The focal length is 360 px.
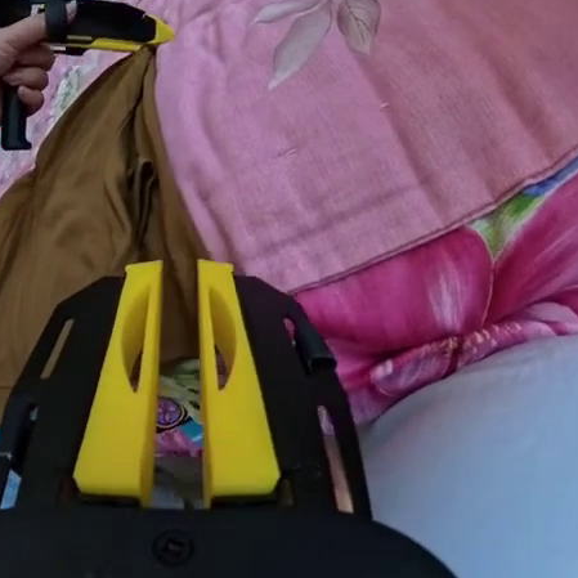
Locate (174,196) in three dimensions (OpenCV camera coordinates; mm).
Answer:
(-61, -51, 186)

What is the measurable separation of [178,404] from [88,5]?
29.8cm

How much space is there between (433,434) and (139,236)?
180 mm

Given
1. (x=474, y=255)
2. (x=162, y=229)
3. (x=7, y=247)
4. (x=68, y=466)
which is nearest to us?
(x=68, y=466)

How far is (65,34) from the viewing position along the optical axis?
0.611 ft

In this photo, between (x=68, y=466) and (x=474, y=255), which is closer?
(x=68, y=466)

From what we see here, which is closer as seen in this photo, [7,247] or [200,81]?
[200,81]

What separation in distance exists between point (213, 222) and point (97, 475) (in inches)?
5.47

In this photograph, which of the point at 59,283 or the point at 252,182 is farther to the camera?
the point at 59,283

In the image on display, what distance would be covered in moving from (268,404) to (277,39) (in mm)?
204

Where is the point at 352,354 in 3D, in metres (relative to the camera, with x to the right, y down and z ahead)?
(0.030, 0.030, 0.169)

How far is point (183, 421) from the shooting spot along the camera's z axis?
0.712 ft

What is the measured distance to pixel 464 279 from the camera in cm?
14.6

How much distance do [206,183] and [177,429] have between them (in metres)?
0.154

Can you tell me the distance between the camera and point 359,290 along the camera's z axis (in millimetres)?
155

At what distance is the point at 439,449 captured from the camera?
135mm

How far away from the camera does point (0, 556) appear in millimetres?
33

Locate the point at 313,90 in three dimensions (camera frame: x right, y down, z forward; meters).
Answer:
(0.017, -0.097, 0.168)

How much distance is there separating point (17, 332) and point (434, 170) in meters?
0.343

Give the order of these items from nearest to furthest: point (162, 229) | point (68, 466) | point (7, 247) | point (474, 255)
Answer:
point (68, 466) → point (474, 255) → point (162, 229) → point (7, 247)

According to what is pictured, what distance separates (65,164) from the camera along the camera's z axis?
0.275m

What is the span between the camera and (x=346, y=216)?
0.509 ft

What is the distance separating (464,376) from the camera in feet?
0.509
